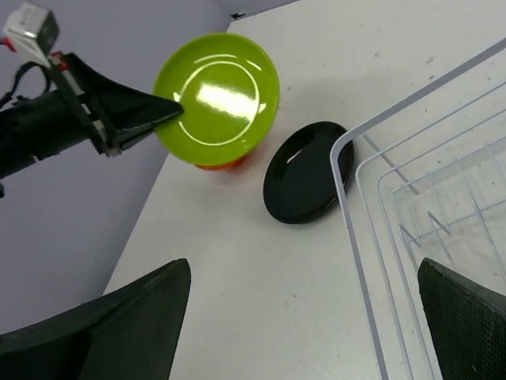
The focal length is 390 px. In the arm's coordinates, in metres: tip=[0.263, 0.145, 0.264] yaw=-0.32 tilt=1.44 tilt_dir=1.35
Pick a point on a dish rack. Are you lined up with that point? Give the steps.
Dish rack: pixel (493, 188)
Spot straight below the gripper: (488, 351)
Error right in the image: about 0.039 m
Error up in the image: about 0.143 m
Image right, in the arm's axes = (cos(yaw), sin(yaw)) = (cos(-0.32), sin(-0.32)) = (0.949, -0.315)
Image up, in the arm's axes = (-sin(yaw), cos(yaw)) = (0.315, 0.949)
Move = error right * image right + error up * image up = 0.039 * (0.949, -0.315) + 0.143 * (0.315, 0.949) = (0.082, 0.123) m
New position = tip + move = (0.263, 0.145) + (0.082, 0.123) = (0.345, 0.268) m
Length of the move = sqrt(0.082^2 + 0.123^2) = 0.148 m
Lined up (within 0.02 m)? 0.148 >= 0.02, so no
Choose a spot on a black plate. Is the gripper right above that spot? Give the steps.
Black plate: pixel (300, 192)
Spot straight below the gripper: (488, 351)
Error right in the image: about -0.187 m
Error up in the image: about 0.221 m
Image right, in the arm's axes = (cos(yaw), sin(yaw)) = (cos(-0.32), sin(-0.32)) = (0.949, -0.315)
Image up, in the arm's axes = (-sin(yaw), cos(yaw)) = (0.315, 0.949)
Move = error right * image right + error up * image up = -0.187 * (0.949, -0.315) + 0.221 * (0.315, 0.949) = (-0.108, 0.269) m
New position = tip + move = (0.263, 0.145) + (-0.108, 0.269) = (0.155, 0.414) m
Length of the move = sqrt((-0.108)^2 + 0.269^2) = 0.290 m
Lined up (within 0.02 m)? 0.290 >= 0.02, so no
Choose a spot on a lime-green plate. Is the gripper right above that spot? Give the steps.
Lime-green plate: pixel (221, 76)
Spot straight below the gripper: (488, 351)
Error right in the image: about -0.178 m
Error up in the image: about 0.296 m
Image right, in the arm's axes = (cos(yaw), sin(yaw)) = (cos(-0.32), sin(-0.32)) = (0.949, -0.315)
Image up, in the arm's axes = (-sin(yaw), cos(yaw)) = (0.315, 0.949)
Move = error right * image right + error up * image up = -0.178 * (0.949, -0.315) + 0.296 * (0.315, 0.949) = (-0.076, 0.337) m
New position = tip + move = (0.263, 0.145) + (-0.076, 0.337) = (0.187, 0.482) m
Length of the move = sqrt((-0.076)^2 + 0.337^2) = 0.345 m
Lined up (within 0.02 m)? 0.345 >= 0.02, so no
